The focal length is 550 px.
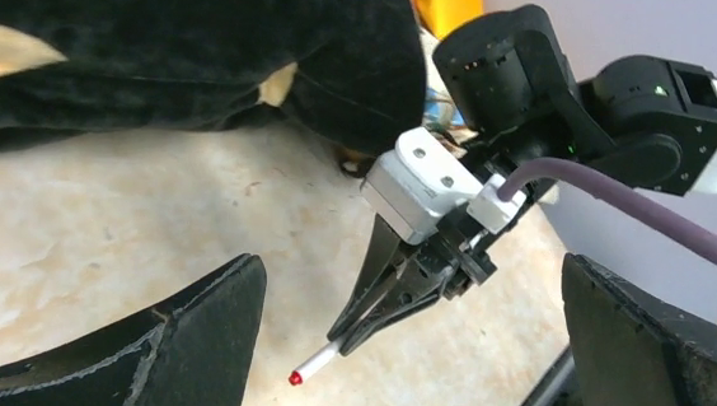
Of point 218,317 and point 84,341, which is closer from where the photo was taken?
point 84,341

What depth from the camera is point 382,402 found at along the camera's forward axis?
1.545 feet

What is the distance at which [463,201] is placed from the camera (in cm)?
25.8

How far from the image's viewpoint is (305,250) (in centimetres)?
50.1

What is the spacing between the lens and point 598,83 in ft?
1.05

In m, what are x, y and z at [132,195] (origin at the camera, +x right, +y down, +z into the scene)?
(-0.166, -0.006, 0.425)

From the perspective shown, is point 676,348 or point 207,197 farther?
point 207,197

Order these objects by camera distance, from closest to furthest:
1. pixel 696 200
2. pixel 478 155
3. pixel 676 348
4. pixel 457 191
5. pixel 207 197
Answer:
pixel 676 348, pixel 457 191, pixel 478 155, pixel 207 197, pixel 696 200

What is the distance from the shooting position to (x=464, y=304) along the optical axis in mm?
600

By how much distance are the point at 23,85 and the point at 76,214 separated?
10.0cm

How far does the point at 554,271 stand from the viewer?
751 mm

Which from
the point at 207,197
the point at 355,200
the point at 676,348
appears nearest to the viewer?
the point at 676,348

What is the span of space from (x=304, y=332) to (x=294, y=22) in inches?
9.60

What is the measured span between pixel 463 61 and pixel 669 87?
12.1 cm

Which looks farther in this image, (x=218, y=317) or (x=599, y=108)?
(x=599, y=108)

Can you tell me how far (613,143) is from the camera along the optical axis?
0.30 m

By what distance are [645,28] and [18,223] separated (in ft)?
2.50

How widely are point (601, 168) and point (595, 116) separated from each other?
0.102 feet

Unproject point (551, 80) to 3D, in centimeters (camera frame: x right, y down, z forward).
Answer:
(10.9, -6.9, 30.1)

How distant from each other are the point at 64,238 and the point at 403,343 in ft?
0.97

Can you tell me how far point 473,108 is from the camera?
0.32 metres

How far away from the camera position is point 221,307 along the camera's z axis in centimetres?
12.0

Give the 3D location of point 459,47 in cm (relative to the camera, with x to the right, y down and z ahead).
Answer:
(5.9, -9.0, 31.2)
